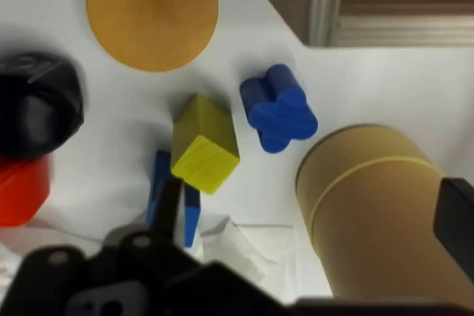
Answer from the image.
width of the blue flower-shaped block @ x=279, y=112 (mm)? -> approx. 36 millimeters
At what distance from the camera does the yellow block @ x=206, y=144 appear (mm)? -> approx. 248 millimeters
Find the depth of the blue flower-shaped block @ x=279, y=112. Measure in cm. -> approx. 26.7 centimeters
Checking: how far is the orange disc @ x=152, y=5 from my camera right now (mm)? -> approx. 250 millimeters
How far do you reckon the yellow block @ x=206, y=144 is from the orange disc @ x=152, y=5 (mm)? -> approx. 80 millimeters
